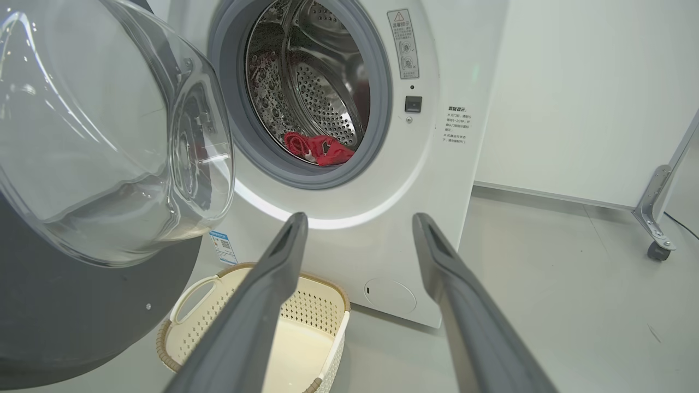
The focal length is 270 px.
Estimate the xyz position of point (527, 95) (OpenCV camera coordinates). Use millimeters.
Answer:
(506, -283, 747)

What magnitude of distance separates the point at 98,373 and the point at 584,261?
1115mm

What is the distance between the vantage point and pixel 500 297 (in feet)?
1.96

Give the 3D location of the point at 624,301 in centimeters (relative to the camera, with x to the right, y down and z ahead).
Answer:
(62.5, 24.2, 57.7)

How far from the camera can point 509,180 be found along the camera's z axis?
0.89m

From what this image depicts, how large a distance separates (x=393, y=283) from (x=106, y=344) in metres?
0.39

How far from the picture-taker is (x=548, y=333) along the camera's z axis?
1.713ft

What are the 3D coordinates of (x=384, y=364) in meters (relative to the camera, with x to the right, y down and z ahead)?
(0.065, 0.305, 0.479)

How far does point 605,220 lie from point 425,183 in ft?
2.84

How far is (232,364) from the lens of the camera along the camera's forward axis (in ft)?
0.16

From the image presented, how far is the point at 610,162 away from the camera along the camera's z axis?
0.75m

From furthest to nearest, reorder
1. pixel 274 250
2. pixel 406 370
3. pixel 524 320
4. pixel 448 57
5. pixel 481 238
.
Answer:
1. pixel 481 238
2. pixel 524 320
3. pixel 406 370
4. pixel 448 57
5. pixel 274 250

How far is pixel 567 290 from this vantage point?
612 mm

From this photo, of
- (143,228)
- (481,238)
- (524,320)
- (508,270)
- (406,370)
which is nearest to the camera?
(143,228)

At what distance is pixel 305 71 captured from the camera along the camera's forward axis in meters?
0.71

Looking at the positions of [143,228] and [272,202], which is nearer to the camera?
[143,228]

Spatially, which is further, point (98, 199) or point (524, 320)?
point (524, 320)

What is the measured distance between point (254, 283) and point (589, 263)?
0.91 metres

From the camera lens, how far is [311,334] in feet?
1.70

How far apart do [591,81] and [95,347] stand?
1053mm

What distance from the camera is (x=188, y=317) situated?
431 mm

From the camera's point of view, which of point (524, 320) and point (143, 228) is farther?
point (524, 320)

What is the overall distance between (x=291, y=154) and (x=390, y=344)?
416 mm
